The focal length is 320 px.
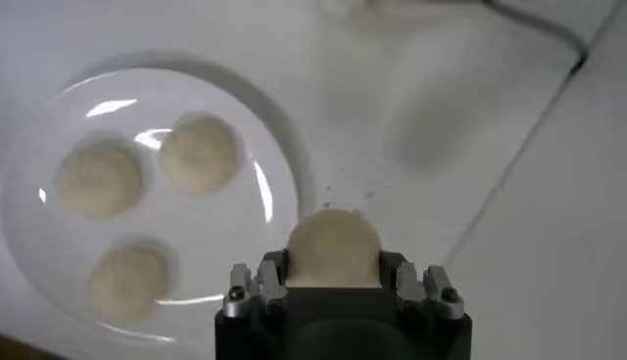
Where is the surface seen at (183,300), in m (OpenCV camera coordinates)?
(-0.184, 0.165, 0.440)

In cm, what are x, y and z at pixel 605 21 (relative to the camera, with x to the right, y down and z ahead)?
(40.7, -22.6, 45.1)

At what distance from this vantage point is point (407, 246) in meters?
0.473

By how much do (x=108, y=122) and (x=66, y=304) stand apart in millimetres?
247

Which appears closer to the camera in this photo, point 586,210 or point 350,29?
point 350,29

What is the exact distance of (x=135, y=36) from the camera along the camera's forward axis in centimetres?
36.5

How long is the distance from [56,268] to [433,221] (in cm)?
51.0

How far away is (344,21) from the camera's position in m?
0.393

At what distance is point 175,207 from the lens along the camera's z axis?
41.2 cm

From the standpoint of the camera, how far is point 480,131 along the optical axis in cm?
45.0

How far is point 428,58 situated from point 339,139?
6.20 inches

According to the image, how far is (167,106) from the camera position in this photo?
38.0cm

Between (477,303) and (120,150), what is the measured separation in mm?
564

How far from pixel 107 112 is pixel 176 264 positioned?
0.208 metres

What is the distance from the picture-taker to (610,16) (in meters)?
0.450

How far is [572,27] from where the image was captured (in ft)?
1.457

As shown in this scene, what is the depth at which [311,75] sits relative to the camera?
0.401 meters

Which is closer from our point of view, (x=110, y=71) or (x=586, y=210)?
(x=110, y=71)

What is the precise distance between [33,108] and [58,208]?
0.121 m

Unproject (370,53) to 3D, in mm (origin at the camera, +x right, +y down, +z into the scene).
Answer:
(68, -163, 406)
